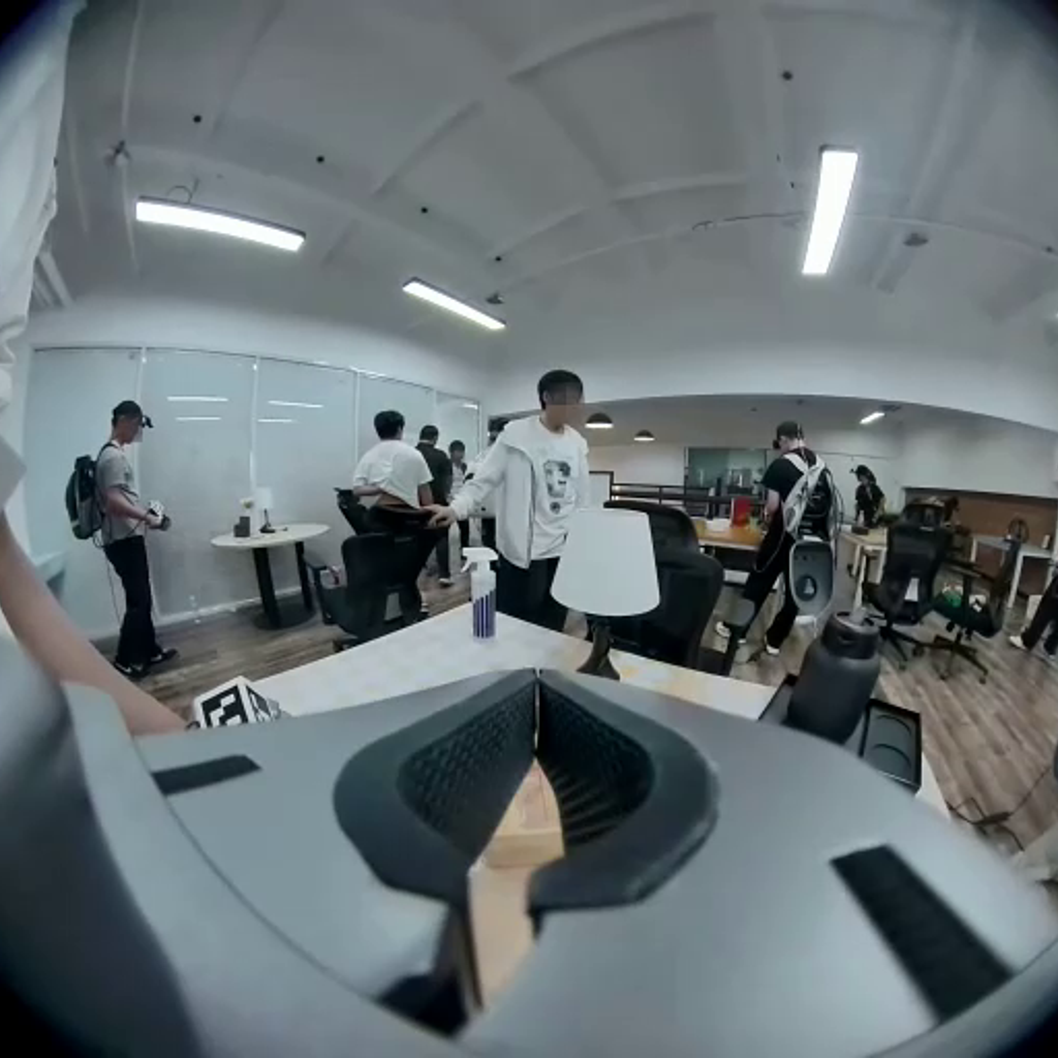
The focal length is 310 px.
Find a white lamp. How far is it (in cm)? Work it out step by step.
Location: (608, 563)
Opposite edges: (552, 594), (658, 594)
Apparent size = 658 - 552 = 106 px
Real size ≈ 19.3 cm
Distance = focal length · real size / apparent size = 310 · 19.3 / 106 = 56.4 cm
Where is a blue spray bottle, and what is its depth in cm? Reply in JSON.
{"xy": [482, 587], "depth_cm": 75.4}
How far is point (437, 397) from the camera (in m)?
3.917
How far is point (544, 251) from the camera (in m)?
2.764
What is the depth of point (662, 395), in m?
3.311
